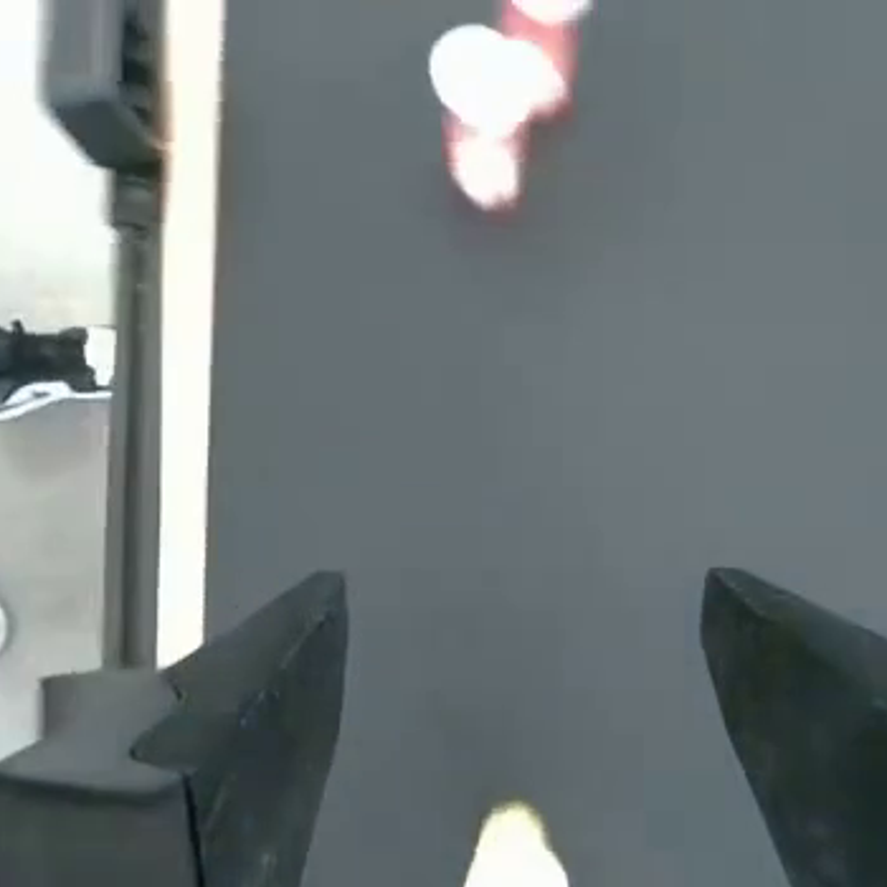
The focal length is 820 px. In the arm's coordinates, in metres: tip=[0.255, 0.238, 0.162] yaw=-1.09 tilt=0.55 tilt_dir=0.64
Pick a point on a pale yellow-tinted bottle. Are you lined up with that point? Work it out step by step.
Pale yellow-tinted bottle: at (513, 857)
Spot straight below the gripper: (524, 607)
Gap right in the picture ≈ -0.004 m
Gap up in the picture ≈ -0.071 m
Picture right, in the arm's axes = (cos(yaw), sin(yaw)) = (cos(-1.09), sin(-1.09)) = (0.462, -0.887)
Picture up, in the arm's axes = (-sin(yaw), cos(yaw)) = (0.887, 0.462)
Move = gap right * picture right + gap up * picture up = -0.004 * (0.462, -0.887) + (-0.071) * (0.887, 0.462) = (-0.065, -0.029) m
Goal = tip + move = (0.255, 0.238) + (-0.065, -0.029) = (0.190, 0.209) m
Length of the move = sqrt((-0.065)^2 + (-0.029)^2) = 0.071 m
Lined up (within 0.02 m)? 0.071 >= 0.02, so no
